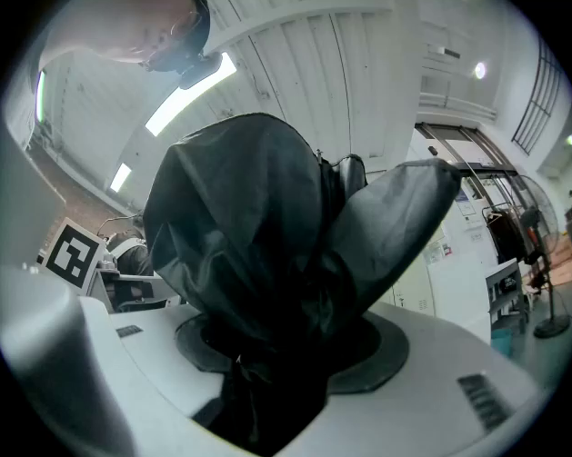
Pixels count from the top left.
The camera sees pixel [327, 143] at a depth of 160 cm.
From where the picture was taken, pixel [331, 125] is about 139 cm away.
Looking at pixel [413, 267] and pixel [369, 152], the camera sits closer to pixel [413, 267].
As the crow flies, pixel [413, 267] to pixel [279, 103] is 199 cm.
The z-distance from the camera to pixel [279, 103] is 119 cm.
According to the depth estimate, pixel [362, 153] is 168 cm from the camera.
